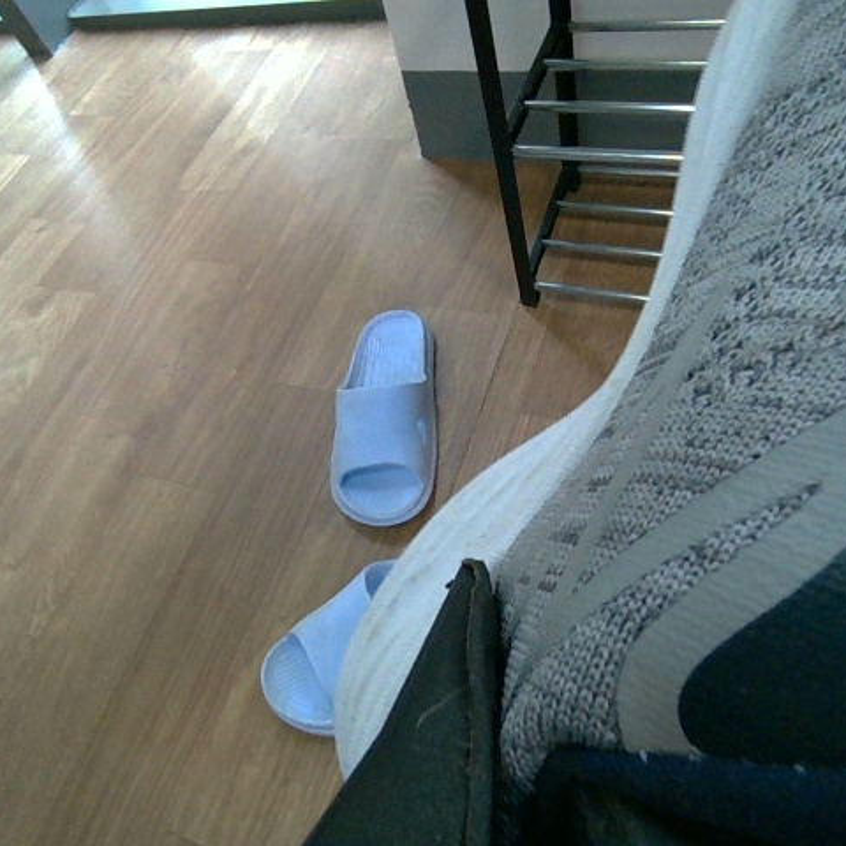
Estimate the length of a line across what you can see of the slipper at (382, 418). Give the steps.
Physical span ≈ 9.5 cm
Opposite edges: (337, 418), (436, 418)
Span in pixels = 436 - 337 = 99 px
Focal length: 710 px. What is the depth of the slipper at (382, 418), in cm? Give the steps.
Depth = focal length * physical span / span in pixels = 710 * 9.5 / 99 = 68.1 cm
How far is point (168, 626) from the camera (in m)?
0.643
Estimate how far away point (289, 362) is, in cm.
78.6
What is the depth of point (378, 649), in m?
0.129
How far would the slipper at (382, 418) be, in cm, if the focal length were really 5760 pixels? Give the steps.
Depth = focal length * physical span / span in pixels = 5760 * 9.5 / 99 = 552.7 cm
